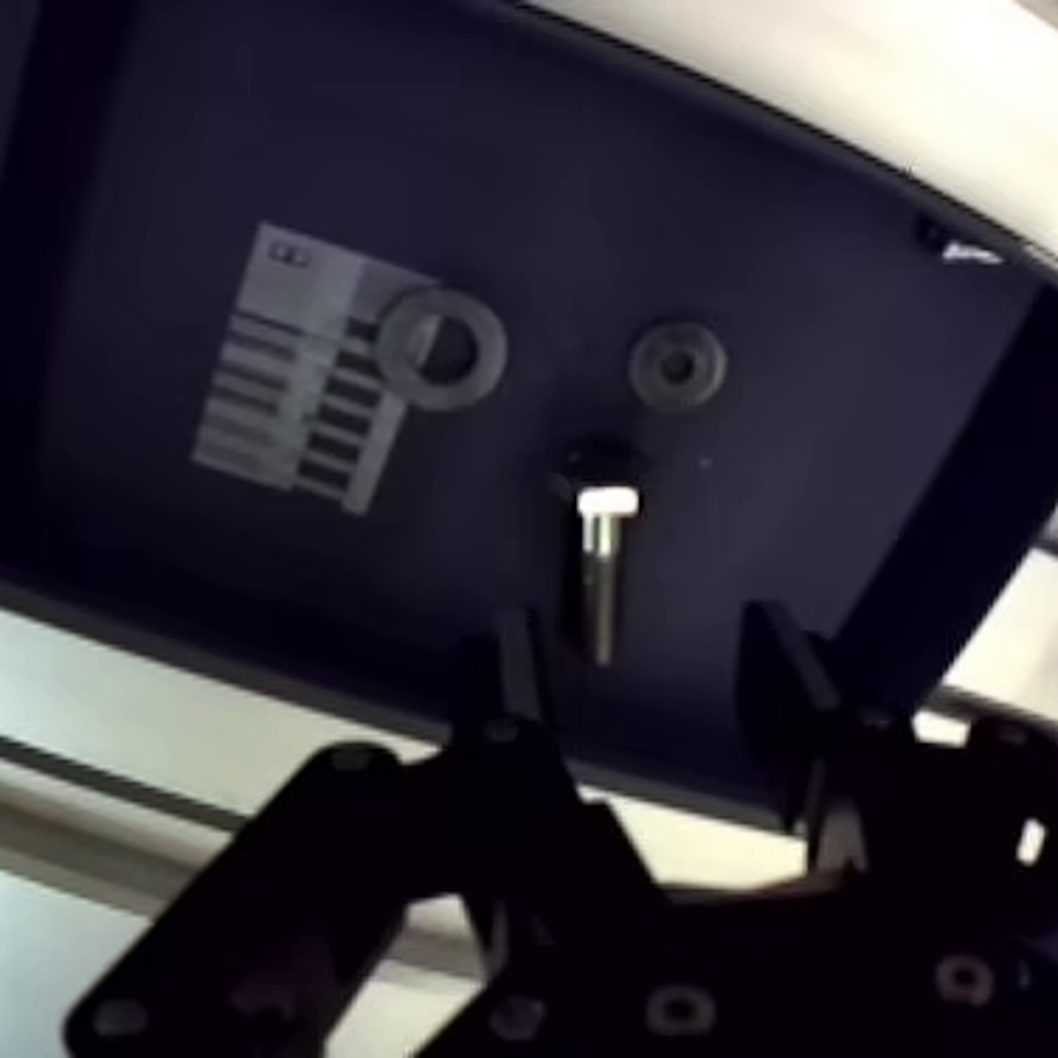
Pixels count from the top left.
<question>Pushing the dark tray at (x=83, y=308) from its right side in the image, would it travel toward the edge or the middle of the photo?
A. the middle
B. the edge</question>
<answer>B. the edge</answer>
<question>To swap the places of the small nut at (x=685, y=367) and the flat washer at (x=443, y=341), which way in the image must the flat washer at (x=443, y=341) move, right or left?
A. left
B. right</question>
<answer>B. right</answer>
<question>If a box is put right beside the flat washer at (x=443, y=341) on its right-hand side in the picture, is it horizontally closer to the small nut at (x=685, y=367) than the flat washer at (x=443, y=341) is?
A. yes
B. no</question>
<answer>A. yes</answer>
